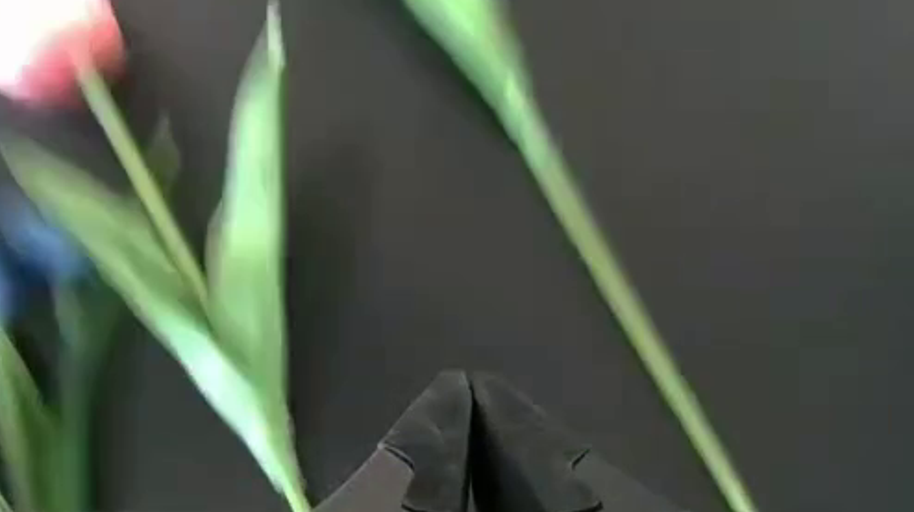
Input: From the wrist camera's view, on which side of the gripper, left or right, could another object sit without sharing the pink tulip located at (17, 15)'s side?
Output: right
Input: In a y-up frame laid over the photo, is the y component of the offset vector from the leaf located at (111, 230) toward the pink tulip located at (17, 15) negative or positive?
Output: positive
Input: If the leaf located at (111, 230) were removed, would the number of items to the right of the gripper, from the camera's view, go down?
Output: no
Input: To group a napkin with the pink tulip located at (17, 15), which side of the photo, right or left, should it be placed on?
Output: left
